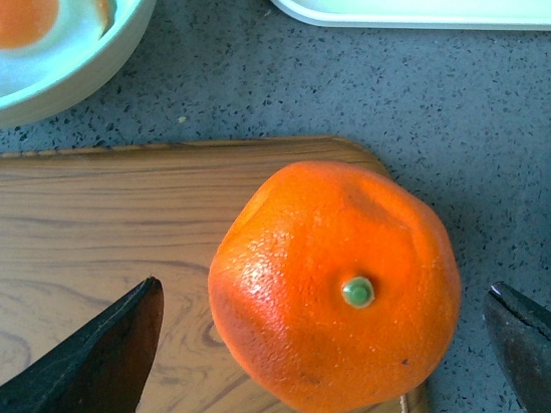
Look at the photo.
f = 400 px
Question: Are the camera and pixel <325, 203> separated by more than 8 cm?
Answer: Yes.

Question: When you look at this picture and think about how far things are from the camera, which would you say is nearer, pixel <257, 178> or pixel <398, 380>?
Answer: pixel <398, 380>

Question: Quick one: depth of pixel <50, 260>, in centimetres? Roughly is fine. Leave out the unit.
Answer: 15

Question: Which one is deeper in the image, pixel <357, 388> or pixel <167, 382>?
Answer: pixel <167, 382>

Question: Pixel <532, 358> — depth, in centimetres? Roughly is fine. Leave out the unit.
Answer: 8

